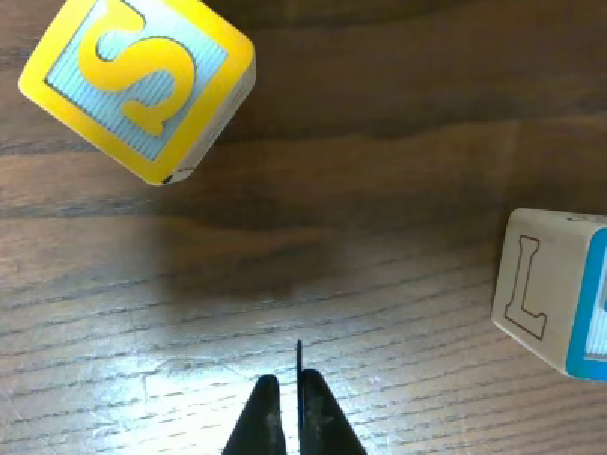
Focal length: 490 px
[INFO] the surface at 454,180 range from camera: 4.7 in
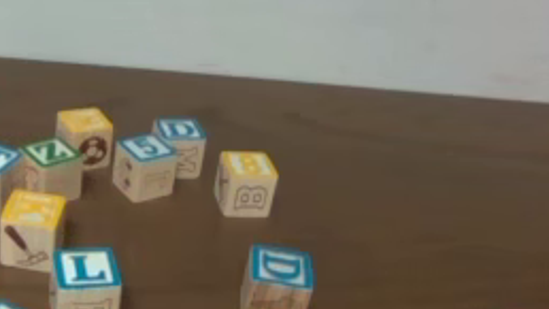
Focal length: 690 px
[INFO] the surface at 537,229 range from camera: 19.9 in
